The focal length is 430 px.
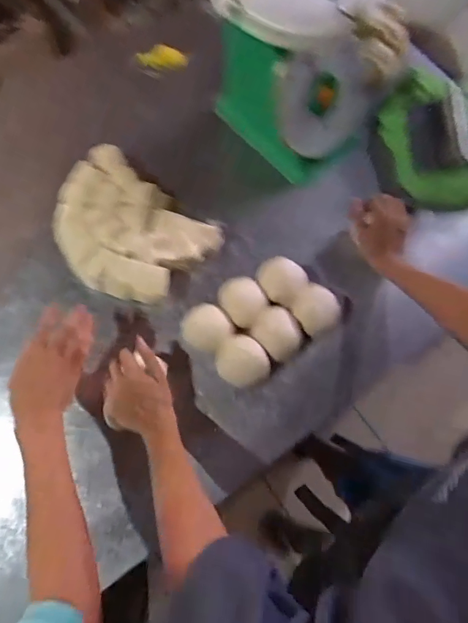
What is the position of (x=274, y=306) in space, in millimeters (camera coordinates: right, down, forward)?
(66, -8, 698)

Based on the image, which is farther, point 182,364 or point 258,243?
point 258,243

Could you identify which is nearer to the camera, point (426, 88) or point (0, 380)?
point (0, 380)

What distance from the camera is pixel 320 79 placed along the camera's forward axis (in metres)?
0.71

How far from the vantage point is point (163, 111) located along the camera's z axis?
83.5 cm

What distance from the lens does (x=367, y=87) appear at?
0.81 m

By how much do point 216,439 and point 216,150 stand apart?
568mm

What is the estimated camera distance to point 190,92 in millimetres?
826

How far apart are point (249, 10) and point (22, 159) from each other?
562 millimetres

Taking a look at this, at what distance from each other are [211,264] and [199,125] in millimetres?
303

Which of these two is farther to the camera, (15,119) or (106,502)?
(15,119)

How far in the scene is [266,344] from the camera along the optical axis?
684 millimetres

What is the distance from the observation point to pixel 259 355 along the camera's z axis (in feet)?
2.15

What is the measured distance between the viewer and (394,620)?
21.0 cm

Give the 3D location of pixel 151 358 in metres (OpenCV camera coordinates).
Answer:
(-0.123, 0.071, 0.646)

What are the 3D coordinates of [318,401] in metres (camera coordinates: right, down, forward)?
(0.143, 0.153, 0.733)

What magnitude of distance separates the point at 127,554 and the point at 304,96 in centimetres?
76.8

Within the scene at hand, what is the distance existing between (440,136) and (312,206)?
249mm

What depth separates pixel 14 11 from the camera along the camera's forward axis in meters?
1.54

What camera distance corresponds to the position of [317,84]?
0.71 metres

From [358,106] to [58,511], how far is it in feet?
2.64

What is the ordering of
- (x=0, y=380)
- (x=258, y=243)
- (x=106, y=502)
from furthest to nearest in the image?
(x=258, y=243)
(x=0, y=380)
(x=106, y=502)

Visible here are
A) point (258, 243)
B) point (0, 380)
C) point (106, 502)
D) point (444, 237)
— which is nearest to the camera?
point (106, 502)
